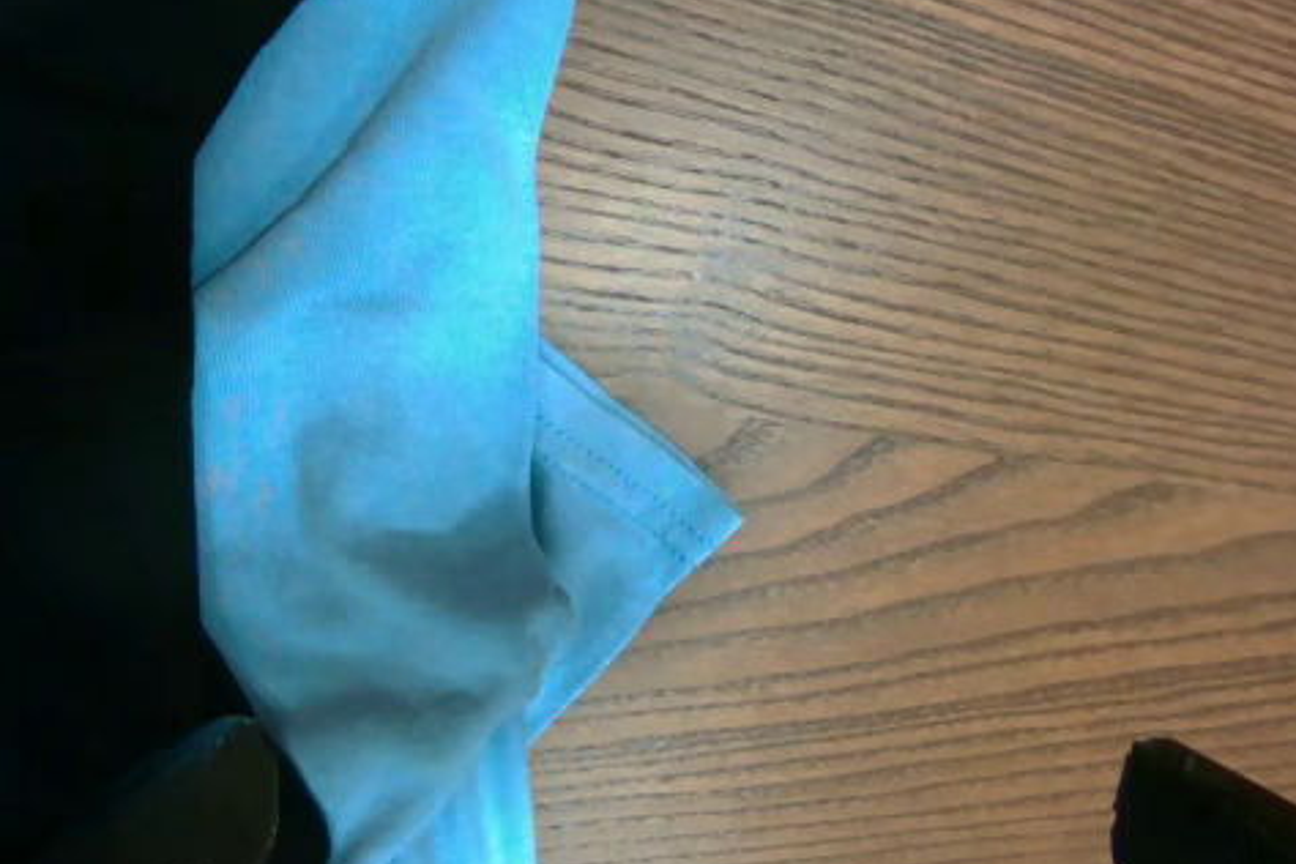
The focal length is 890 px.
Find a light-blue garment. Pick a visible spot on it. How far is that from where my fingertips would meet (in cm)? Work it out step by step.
Where the fingertips would meet: pixel (692, 770), depth ≈ 9.5 cm
Light-blue garment: pixel (457, 523), depth ≈ 16.5 cm
Ahead = object depth - fingertip depth = 16.5 - 9.5 = 7.0 cm
Right of the fingertips ≈ -4.4 cm
Down from the fingertips ≈ -2.1 cm
Straight-line distance = √(ahead² + right² + down²) = √(7.0² + (-4.4)² + (-2.1)²) = 8.5 cm
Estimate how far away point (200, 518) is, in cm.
15.6
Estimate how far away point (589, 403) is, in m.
0.18
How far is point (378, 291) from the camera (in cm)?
15.6
